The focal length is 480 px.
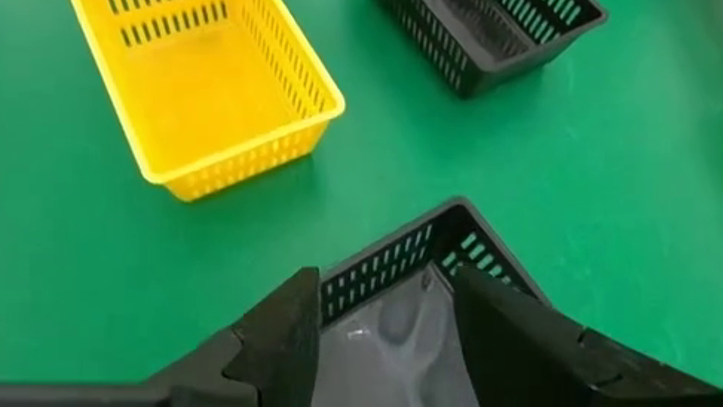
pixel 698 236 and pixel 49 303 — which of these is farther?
pixel 698 236

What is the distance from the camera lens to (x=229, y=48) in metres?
0.334

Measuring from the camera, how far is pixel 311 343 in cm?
8.8

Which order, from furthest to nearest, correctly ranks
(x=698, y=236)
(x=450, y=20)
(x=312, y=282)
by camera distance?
(x=450, y=20)
(x=698, y=236)
(x=312, y=282)

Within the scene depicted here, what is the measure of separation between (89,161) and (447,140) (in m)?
0.230

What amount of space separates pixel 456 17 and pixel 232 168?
223mm

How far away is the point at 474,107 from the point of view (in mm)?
343

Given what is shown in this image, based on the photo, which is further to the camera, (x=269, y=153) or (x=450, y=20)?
(x=450, y=20)

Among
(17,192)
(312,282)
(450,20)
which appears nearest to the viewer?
(312,282)

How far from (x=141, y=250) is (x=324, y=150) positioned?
0.413ft

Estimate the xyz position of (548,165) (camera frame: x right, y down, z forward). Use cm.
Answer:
(12.6, -2.5, 33.0)

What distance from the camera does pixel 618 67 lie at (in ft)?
1.239

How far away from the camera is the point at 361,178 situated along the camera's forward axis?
30.7 cm

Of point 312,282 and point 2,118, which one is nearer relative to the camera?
point 312,282

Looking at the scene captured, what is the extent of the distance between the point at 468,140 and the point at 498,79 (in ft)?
0.149

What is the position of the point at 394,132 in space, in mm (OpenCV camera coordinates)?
(22, -47, 326)

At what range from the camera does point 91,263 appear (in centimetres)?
26.3

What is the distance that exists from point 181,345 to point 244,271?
2.01 inches

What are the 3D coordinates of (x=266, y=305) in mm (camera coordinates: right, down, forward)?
(-16, 17, 82)

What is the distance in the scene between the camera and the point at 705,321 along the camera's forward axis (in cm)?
29.5

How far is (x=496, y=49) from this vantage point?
369mm

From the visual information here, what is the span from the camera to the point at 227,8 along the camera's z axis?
1.091 feet

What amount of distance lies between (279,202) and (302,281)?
0.202 meters
